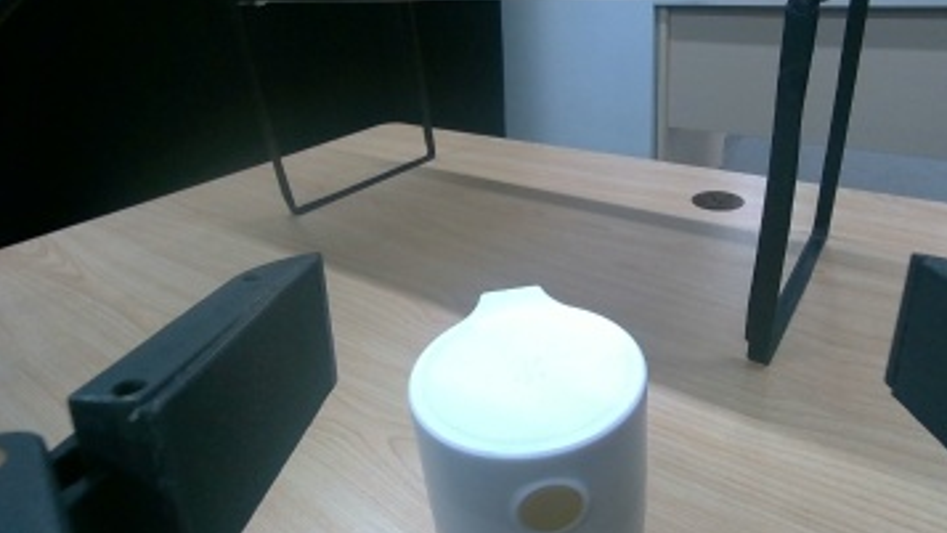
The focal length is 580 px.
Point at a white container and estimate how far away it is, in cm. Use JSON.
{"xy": [529, 438], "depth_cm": 13.9}
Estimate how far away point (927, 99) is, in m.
1.489
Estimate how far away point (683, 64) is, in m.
1.786
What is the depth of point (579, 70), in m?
1.984
